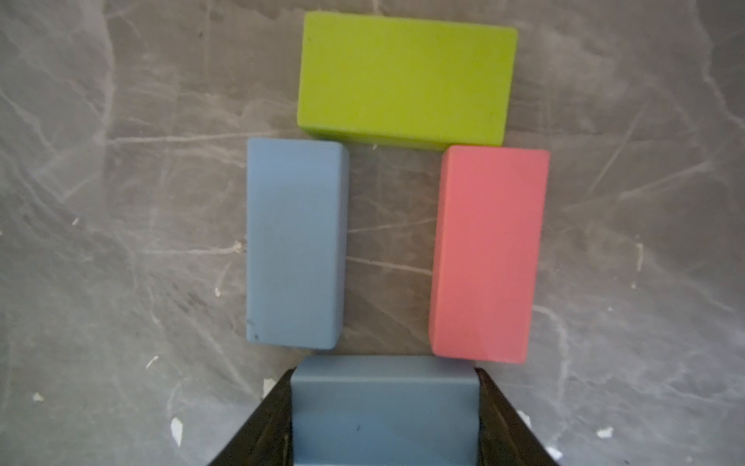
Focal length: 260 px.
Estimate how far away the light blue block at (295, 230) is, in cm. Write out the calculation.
Actual size ≈ 5.7 cm
Edge pixels: (293, 346), (298, 140)
Apparent size = √((298 − 293)² + (346 − 140)²) = 206 px
Distance = focal length × actual size ÷ apparent size = 260 × 5.7 ÷ 206 = 7.2 cm
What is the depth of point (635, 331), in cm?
8.9
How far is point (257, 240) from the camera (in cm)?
7.8
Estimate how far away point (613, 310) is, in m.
0.088
